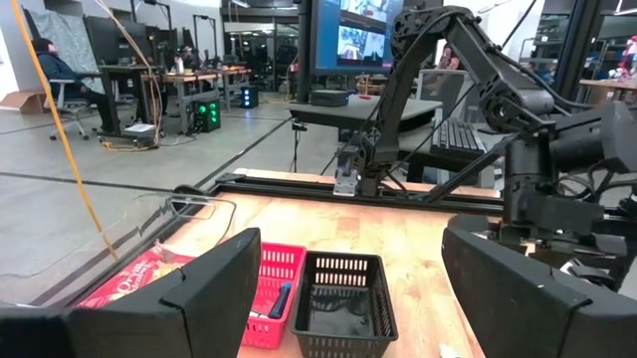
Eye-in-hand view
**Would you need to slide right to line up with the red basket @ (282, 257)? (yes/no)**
no

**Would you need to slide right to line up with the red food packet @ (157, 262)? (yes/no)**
no

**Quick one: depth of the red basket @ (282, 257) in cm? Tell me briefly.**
Approximately 48.4 cm.

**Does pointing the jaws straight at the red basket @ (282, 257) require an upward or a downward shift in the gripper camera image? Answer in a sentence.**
It has to go down to point at the red basket @ (282, 257).

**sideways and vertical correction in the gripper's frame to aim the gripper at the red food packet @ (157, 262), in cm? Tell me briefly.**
Go 24.5 cm left and 20.9 cm down.

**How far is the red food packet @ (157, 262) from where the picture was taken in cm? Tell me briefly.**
That's 45.9 cm.

